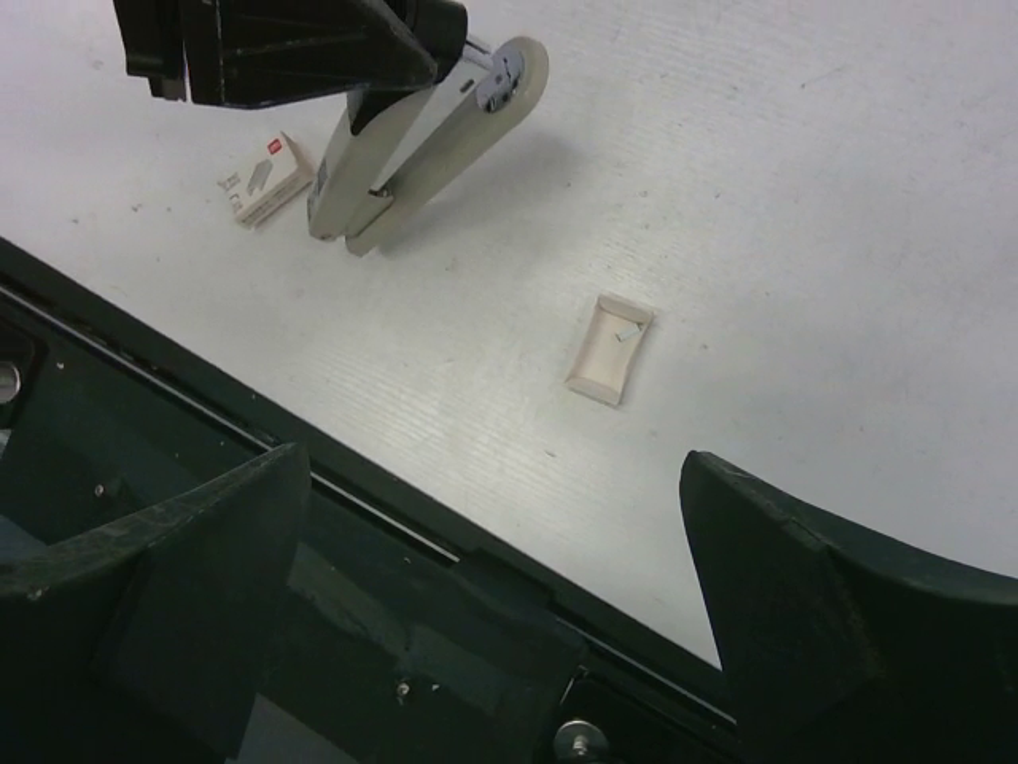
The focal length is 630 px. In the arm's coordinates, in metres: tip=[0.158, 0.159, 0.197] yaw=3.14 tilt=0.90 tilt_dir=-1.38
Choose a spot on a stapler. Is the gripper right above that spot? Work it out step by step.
Stapler: at (422, 142)
Going straight down, the gripper lands at: (586, 418)
Gap right in the picture ≈ -0.073 m
Gap up in the picture ≈ 0.137 m
Picture right, in the arm's axes = (cos(yaw), sin(yaw)) = (cos(3.14), sin(3.14)) = (-1.000, 0.002)
Picture up, in the arm's axes = (-sin(yaw), cos(yaw)) = (-0.002, -1.000)
Move = gap right × picture right + gap up × picture up = -0.073 × (-1.000, 0.002) + 0.137 × (-0.002, -1.000) = (0.073, -0.137) m
Target = tip + move = (0.158, 0.159) + (0.073, -0.137) = (0.231, 0.022) m
Length of the move = √(0.073² + (-0.137)²) = 0.155 m
Lined up (within 0.02 m)? 0.155 ≥ 0.02, so no
